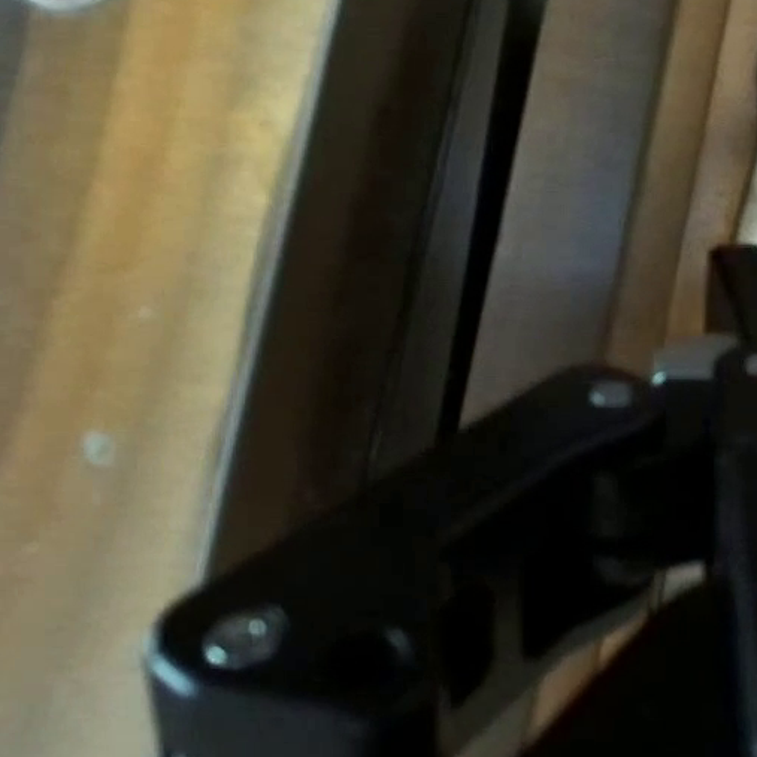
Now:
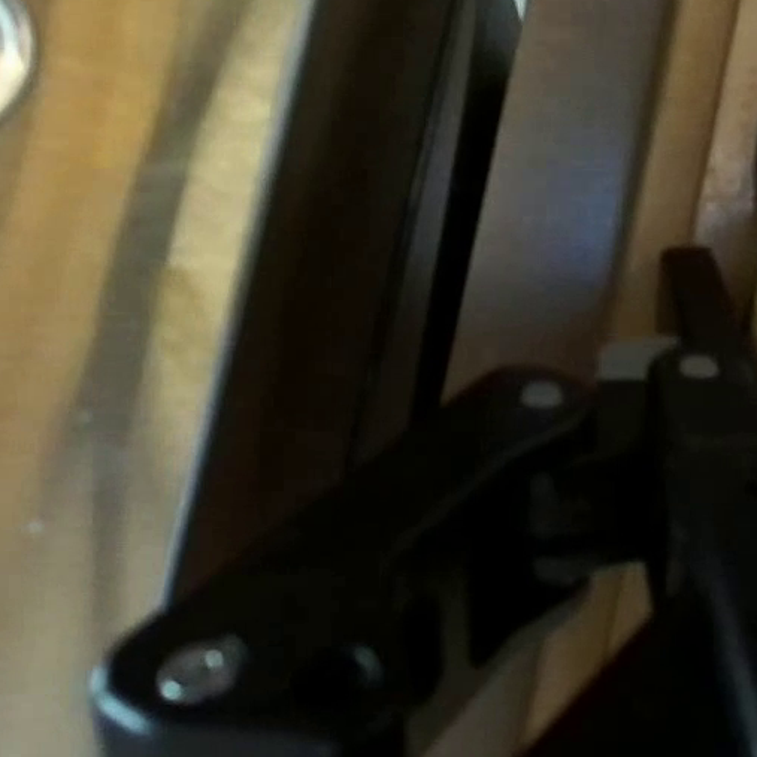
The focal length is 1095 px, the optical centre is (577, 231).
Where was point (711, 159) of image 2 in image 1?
[719, 69]
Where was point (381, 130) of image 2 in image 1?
[422, 20]
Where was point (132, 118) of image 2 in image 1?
out of view
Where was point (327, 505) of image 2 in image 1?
on the gripper
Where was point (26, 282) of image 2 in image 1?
[135, 119]
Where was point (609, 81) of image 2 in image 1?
[632, 7]
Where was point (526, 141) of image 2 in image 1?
[557, 62]
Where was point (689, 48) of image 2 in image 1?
out of view
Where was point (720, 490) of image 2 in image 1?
on the gripper
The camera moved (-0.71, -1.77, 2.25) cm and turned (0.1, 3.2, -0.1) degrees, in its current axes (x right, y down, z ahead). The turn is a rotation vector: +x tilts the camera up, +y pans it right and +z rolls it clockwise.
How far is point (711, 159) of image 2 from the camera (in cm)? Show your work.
In image 1: (719, 69)
Lens distortion: small
Without the rotation = (719, 69) rotated by (-0.1, -3.2, 0.1) degrees = (657, 72)
Disparity in y = 72 - 159 = -87 px
Pixels from centre = 72 - 231 = -159 px
Depth = (focal length × move down - pixels from centre × move ahead) / disparity = (1095 × (-1.77) - (-159) × 2.25) / (-87) = (-1938.15 - (-357.75)) / (-87) = -1580.4 / (-87) = 18.2 cm
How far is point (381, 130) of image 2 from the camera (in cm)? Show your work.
In image 1: (422, 20)
Lens distortion: small
Without the rotation = (422, 20) rotated by (-0.1, -3.2, 0.1) degrees = (359, 20)
Disparity in y = 20 - 130 = -110 px
Pixels from centre = 20 - 231 = -211 px
Depth = (focal length × move down - pixels from centre × move ahead) / disparity = (1095 × (-1.77) - (-211) × 2.25) / (-110) = (-1938.15 - (-474.75)) / (-110) = -1463.4 / (-110) = 13.3 cm
